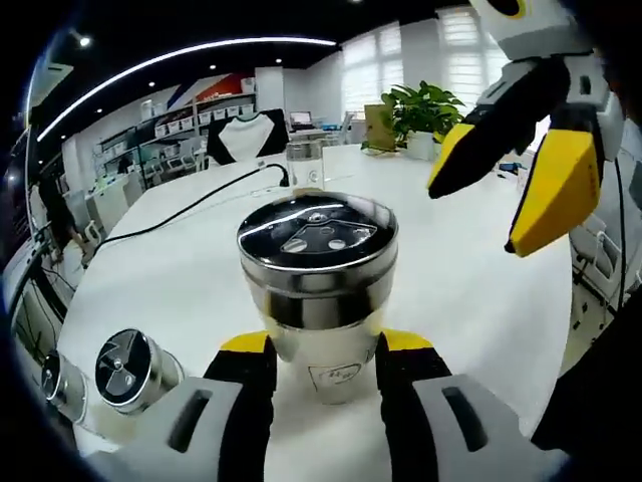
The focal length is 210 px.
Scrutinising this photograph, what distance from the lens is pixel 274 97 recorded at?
3.98 meters

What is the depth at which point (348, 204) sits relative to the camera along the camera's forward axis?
0.268ft

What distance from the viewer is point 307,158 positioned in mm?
281

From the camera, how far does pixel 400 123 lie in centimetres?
75.9

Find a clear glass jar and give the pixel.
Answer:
(303, 163)

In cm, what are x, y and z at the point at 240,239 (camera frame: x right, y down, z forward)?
(-3.0, 0.0, 6.7)

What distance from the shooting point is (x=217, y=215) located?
374 millimetres

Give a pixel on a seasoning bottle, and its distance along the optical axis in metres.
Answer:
[319, 291], 0.057 metres

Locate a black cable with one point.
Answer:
(191, 206)

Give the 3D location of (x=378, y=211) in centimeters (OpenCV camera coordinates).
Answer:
(1.9, -1.0, 7.6)

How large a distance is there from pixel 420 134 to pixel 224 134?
3.273ft

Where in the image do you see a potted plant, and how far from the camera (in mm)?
(426, 112), 669 mm

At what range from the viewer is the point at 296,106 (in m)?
4.42

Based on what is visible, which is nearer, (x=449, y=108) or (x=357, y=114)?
(x=449, y=108)

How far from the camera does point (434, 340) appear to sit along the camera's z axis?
0.14 metres

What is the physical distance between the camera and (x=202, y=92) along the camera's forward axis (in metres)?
3.22

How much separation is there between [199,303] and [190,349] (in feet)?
0.19

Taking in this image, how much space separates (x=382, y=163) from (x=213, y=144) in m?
0.90

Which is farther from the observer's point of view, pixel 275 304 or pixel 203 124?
pixel 203 124

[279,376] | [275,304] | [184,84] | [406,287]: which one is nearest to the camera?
[275,304]

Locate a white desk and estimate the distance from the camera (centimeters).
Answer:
(482, 291), 18.0 centimeters

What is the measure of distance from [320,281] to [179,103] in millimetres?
5388
